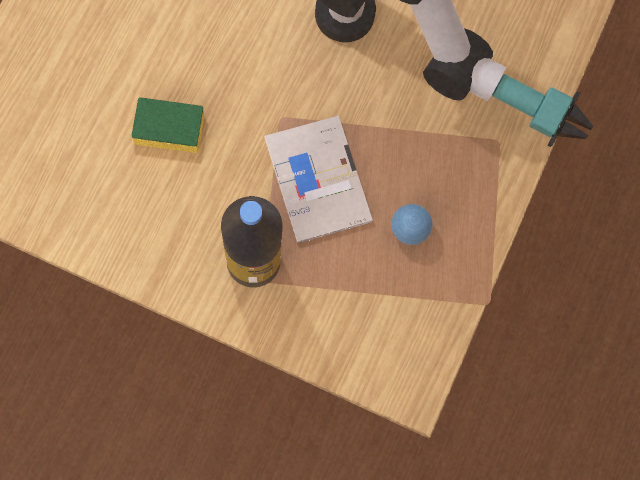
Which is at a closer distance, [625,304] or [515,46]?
[515,46]

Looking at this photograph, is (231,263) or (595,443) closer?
(231,263)

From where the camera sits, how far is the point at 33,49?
1883 mm

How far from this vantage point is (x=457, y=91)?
175.4cm

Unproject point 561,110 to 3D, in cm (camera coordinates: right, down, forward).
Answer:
(37.8, -20.3, 174.2)

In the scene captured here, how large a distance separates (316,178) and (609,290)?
3.108 feet

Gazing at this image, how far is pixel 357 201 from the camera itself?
183.2 cm

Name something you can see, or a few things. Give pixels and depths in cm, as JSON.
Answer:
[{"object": "ball", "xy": [411, 224], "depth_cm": 177.3}, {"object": "book", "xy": [318, 179], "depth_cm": 183.8}]

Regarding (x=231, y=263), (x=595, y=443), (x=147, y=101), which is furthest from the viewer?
(x=595, y=443)

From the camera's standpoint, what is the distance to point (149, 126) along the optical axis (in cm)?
181.9

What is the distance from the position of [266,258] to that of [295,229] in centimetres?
20.3

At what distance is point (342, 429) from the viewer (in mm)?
2390

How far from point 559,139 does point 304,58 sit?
34.90 inches

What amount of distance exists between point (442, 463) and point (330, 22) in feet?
3.32

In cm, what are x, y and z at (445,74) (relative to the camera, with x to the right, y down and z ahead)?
(19.5, -25.7, 172.7)

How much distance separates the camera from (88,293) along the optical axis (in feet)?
7.98

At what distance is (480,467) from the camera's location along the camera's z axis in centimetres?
238.4

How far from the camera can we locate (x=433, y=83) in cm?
178.2
